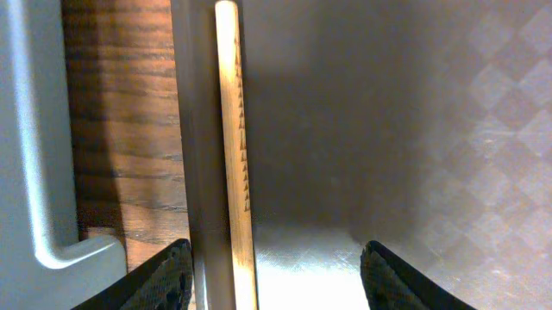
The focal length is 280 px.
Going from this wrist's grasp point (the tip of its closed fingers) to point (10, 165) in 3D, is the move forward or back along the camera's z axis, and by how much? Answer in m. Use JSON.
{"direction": "back", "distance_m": 0.024}

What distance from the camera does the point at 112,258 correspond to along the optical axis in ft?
0.342

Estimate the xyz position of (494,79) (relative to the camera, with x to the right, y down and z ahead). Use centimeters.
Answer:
(7.6, -2.7, 9.7)

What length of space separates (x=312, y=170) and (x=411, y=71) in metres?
0.050

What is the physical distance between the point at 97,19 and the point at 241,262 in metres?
0.107

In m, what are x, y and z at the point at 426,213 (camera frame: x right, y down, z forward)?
(0.055, 0.022, 0.103)

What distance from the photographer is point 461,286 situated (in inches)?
4.13

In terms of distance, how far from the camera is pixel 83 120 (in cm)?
10.9

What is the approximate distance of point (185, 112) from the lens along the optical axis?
0.334 ft

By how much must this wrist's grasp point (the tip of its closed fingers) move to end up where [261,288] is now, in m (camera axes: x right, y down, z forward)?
(-0.006, 0.019, 0.015)

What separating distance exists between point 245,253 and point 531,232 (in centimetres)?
10.5

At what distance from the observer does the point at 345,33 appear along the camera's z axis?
99 mm

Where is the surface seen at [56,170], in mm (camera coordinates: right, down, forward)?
(-78, 5, 98)

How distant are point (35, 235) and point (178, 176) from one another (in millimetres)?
45

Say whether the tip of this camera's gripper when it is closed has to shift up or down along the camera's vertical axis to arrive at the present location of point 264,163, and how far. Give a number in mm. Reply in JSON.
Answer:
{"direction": "up", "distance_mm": 31}

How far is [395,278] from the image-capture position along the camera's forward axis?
70 millimetres

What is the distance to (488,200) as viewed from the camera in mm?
101

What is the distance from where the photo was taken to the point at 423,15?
0.319 ft

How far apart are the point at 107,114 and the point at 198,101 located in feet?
0.128

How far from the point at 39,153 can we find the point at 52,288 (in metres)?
0.040

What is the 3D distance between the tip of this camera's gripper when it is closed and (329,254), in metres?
0.024

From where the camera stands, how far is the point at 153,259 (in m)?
0.076
